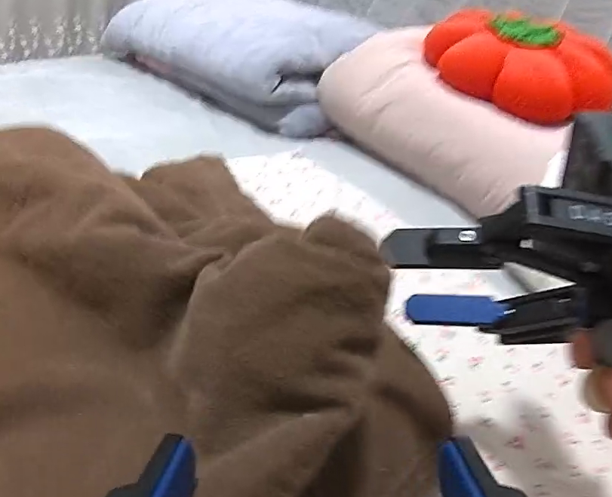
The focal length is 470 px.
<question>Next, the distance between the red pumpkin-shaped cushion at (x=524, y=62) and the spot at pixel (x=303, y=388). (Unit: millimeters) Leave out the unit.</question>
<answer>744</answer>
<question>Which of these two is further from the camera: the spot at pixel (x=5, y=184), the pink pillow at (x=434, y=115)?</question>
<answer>pink pillow at (x=434, y=115)</answer>
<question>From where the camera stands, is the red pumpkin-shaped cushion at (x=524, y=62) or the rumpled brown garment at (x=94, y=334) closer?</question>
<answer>rumpled brown garment</answer>
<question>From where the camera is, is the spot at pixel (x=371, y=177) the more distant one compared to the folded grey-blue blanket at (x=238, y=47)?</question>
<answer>Nope</answer>
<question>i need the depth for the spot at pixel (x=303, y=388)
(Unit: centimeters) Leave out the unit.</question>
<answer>14</answer>
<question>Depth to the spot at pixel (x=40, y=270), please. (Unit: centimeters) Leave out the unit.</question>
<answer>18</answer>
